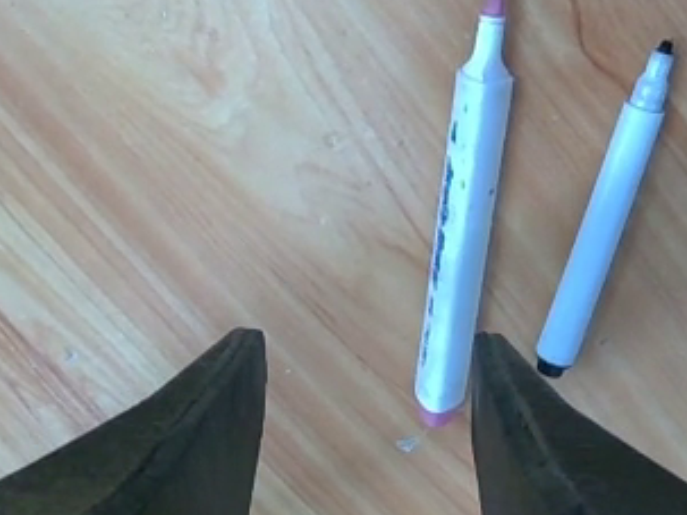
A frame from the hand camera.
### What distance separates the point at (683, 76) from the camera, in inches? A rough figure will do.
~7in

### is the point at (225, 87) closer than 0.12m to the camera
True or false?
False

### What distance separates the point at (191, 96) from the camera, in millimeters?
~221mm

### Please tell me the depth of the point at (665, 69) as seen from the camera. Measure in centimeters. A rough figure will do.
~18cm

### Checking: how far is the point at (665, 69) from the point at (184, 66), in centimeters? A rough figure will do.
~11cm

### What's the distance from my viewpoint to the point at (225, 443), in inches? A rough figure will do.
~5in

